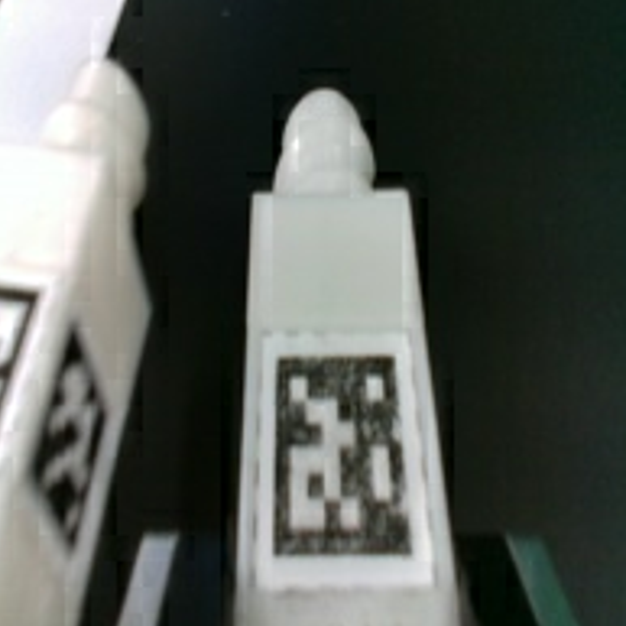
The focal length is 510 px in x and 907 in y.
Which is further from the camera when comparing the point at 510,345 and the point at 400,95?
the point at 400,95

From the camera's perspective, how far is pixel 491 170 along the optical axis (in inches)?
5.69

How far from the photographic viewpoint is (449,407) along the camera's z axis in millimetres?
116

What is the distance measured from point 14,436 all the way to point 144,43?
10.7 cm

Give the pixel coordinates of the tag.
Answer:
(348, 442)

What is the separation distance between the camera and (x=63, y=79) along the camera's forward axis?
158 mm

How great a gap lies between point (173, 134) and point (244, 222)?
0.03 m

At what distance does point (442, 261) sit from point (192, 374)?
0.212 ft

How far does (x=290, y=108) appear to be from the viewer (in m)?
0.15

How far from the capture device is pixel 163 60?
163 mm

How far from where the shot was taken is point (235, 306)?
126 mm

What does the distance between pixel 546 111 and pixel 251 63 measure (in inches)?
3.56

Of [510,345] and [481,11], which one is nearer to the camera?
[510,345]

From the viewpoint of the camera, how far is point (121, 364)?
109 millimetres

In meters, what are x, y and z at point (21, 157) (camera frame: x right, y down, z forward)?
(-0.059, -0.018, 0.102)

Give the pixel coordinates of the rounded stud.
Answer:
(325, 141)

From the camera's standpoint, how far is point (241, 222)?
136 mm

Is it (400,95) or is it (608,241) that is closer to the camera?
(608,241)

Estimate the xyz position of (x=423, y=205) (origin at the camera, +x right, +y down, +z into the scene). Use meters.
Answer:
(0.030, -0.016, 0.139)
